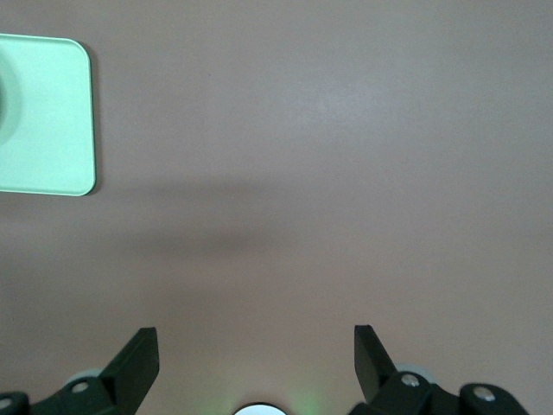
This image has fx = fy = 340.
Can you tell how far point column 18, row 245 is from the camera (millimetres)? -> About 642 mm from the camera.
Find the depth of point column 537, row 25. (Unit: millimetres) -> Somewhere near 540 mm.
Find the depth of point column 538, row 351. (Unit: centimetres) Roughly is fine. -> That's 67 cm.
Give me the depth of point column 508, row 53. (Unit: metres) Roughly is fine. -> It's about 0.55 m away.
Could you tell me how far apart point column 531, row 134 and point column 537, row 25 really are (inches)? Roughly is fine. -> 7 in or so.
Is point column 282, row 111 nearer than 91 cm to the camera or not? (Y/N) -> Y.
